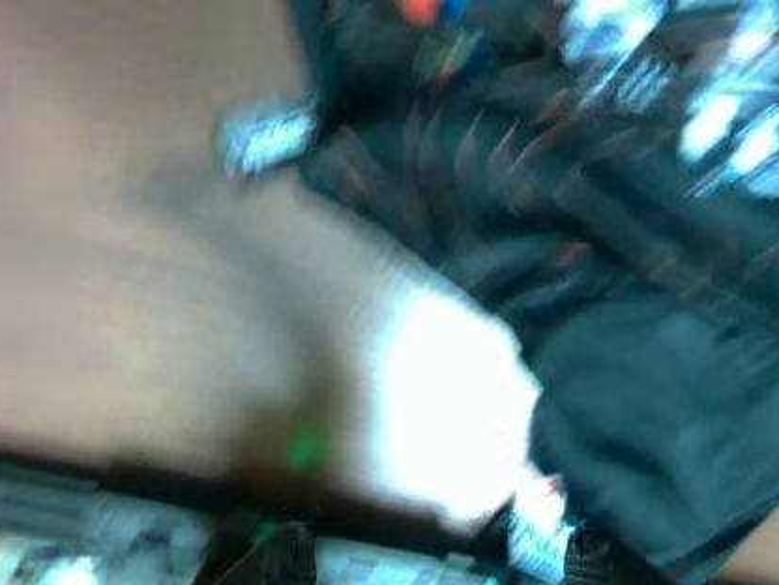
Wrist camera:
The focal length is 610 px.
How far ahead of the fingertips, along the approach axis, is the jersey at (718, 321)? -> 18cm.
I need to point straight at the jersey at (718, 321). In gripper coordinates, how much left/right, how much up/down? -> 12cm to the right, then 4cm down.
